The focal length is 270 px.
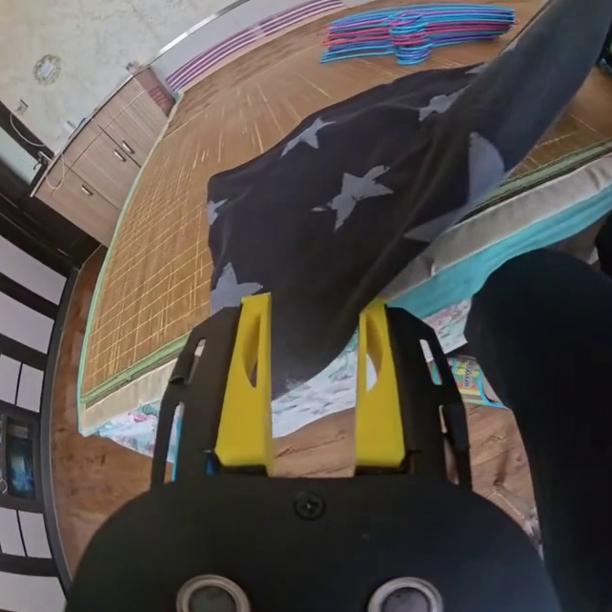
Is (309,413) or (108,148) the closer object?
(309,413)

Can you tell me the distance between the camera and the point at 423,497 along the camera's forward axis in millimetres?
46

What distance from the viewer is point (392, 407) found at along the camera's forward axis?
7.2 centimetres

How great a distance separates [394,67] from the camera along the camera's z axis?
39.9 centimetres

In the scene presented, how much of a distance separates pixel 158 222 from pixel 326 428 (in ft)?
2.272

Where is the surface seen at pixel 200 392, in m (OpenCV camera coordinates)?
(-0.033, 0.027, 0.078)

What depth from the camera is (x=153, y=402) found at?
28.8 cm

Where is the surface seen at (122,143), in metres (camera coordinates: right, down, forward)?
(-1.153, -0.981, 1.258)

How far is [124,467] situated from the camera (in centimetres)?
104.1

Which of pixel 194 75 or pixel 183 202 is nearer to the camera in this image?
pixel 183 202

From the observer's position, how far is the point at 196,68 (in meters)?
1.288

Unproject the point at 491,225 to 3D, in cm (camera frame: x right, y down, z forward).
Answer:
(15.0, -6.4, 18.1)

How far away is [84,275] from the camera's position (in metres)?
2.316

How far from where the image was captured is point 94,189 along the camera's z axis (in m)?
1.414

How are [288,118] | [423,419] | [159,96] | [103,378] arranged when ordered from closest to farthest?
[423,419] → [103,378] → [288,118] → [159,96]

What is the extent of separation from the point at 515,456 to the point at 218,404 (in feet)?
2.618

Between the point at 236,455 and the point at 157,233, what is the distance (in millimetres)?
504

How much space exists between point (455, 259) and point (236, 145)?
0.493 m

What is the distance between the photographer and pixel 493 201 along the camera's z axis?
189 mm

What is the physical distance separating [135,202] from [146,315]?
0.472m

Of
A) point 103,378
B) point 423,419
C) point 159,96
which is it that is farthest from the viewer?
point 159,96

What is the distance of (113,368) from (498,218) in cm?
50.0

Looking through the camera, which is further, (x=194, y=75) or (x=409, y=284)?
(x=194, y=75)
